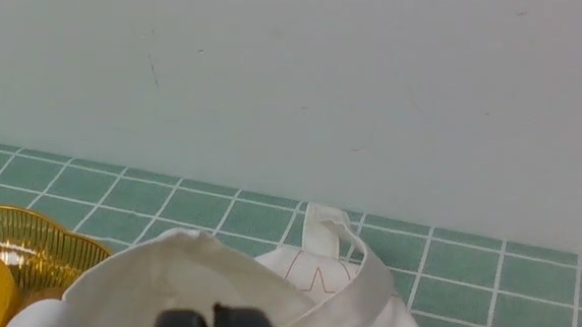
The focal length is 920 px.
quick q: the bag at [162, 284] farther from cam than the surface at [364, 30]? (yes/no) No.
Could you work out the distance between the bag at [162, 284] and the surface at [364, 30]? 20.4 cm.
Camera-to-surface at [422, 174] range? 59.9 cm.
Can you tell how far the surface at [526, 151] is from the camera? 57.3 cm.
